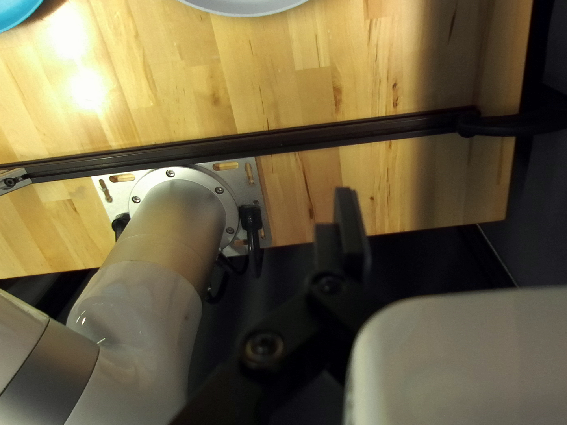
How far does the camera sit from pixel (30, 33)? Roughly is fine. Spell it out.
forty-one centimetres
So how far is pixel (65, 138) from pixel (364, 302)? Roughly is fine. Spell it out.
forty-six centimetres
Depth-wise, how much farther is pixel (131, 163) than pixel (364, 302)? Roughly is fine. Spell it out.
thirty-seven centimetres
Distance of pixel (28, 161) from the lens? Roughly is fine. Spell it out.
forty-eight centimetres
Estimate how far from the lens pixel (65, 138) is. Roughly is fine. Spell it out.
forty-six centimetres
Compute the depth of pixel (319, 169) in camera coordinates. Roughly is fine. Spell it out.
forty-seven centimetres
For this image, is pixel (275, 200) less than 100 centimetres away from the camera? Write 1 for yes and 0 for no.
1
